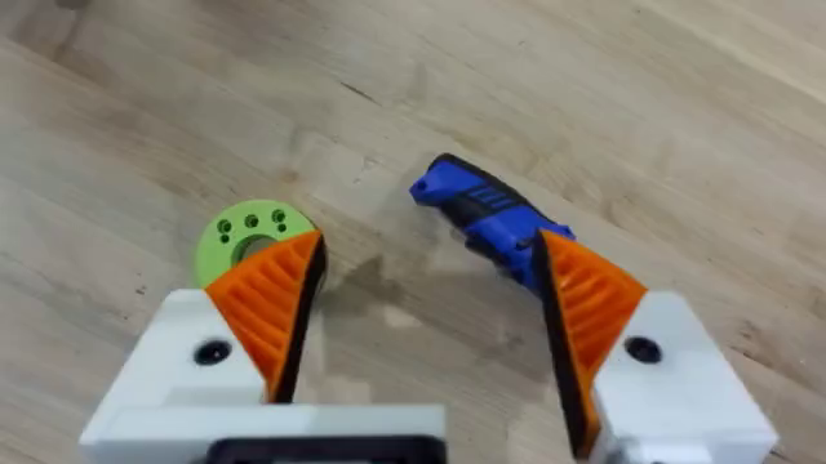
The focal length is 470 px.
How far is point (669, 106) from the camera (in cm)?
34.1
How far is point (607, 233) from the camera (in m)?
0.328
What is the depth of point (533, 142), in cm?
33.2
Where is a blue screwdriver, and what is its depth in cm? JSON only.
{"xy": [484, 218], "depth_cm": 28.8}
